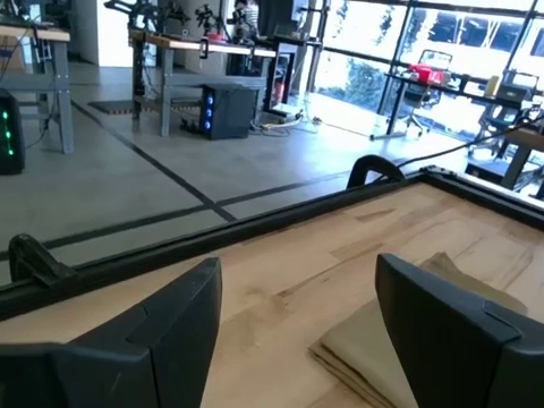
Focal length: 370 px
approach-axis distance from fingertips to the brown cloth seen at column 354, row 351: 145mm.
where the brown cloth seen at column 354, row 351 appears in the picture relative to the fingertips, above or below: Below.
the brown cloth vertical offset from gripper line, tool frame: Down by 157mm.
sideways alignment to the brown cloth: Right by 64mm.
